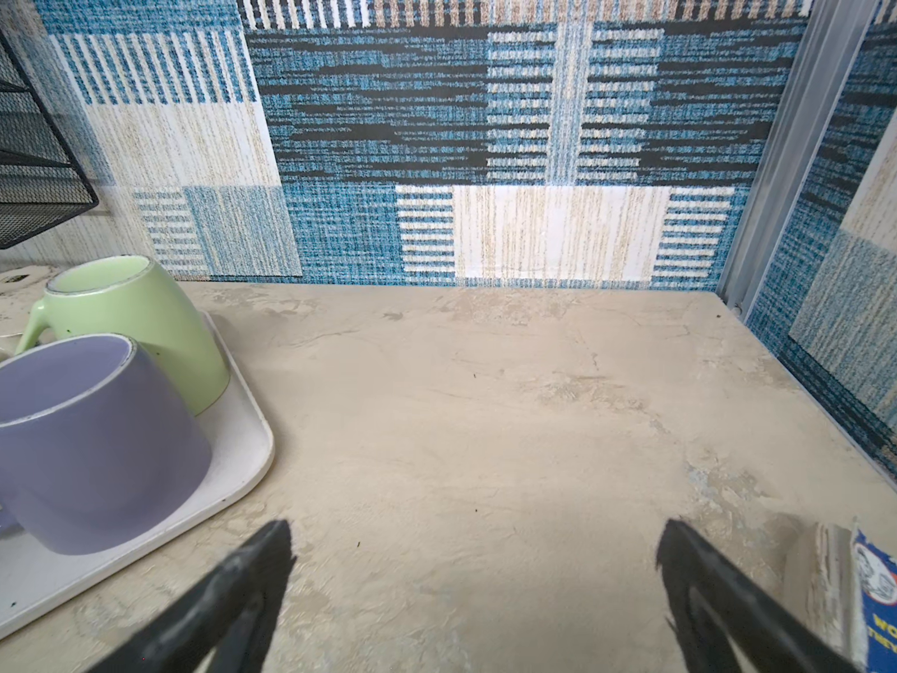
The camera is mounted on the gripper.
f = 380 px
Q: To line up sideways with the lavender mug at <73, 433>, should the gripper move to the left or to the right?
A: left
Q: Is the pale green ceramic mug at <118, 295> outside the sphere of radius 22 centimetres centered on the gripper fingertips? Write 1 for yes and 0 for no.
A: 1
Q: Horizontally in the frame, is the white tray at <32, 578> to the right or left of the hand?
A: left
Q: To get to the lavender mug at <73, 433>, does the pale green ceramic mug at <118, 295> need to travel up or down in the frame?
A: down
Q: On the screen, which way vertically is the pale green ceramic mug at <118, 295> from the white tray at <32, 578>? Up or down?
A: up
Q: So if the arm pushes the gripper 18 centimetres forward, do the fingertips end up past the lavender mug at <73, 433> or not? Write 1 for yes and 0 for no.
A: 1
Q: moving the gripper 8.7 centimetres forward: do the fingertips end up past the white tray at <32, 578>? Write 1 for yes and 0 for no.
A: 1
